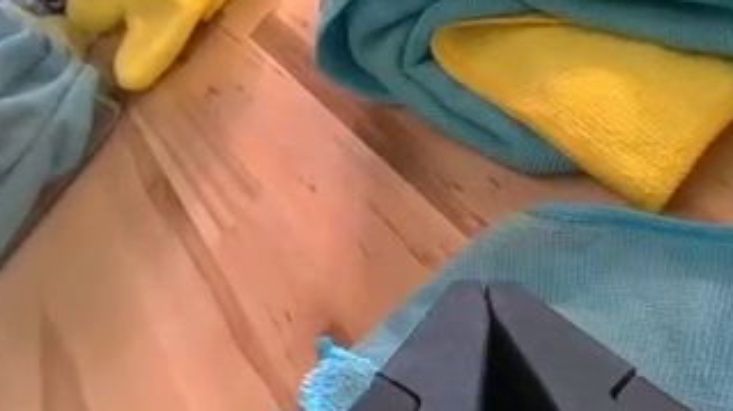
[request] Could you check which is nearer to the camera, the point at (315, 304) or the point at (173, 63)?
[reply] point at (315, 304)
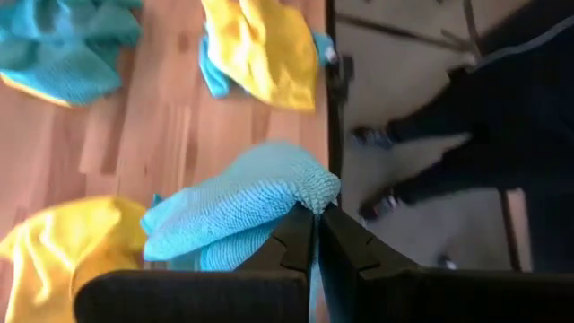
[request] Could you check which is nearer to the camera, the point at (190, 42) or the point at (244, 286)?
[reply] point at (244, 286)
